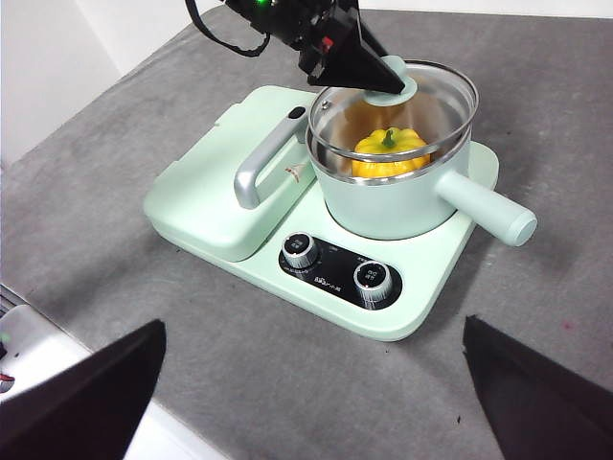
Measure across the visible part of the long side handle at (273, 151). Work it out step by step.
True span ≈ 12.9 cm
Opposite edges: (238, 200), (305, 108)
Span in the image = √((305 - 238)² + (200 - 108)²) = 114 px
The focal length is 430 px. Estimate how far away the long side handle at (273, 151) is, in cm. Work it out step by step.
Distance from the camera = focal length × true span / span in the image = 430 × 12.9 / 114 = 48.7 cm
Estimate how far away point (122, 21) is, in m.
1.337
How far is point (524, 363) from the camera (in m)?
0.092
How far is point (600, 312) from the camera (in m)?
0.391
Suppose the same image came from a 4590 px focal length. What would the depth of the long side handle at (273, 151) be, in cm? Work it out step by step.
Distance from the camera = focal length × true span / span in the image = 4590 × 12.9 / 114 = 519.4 cm
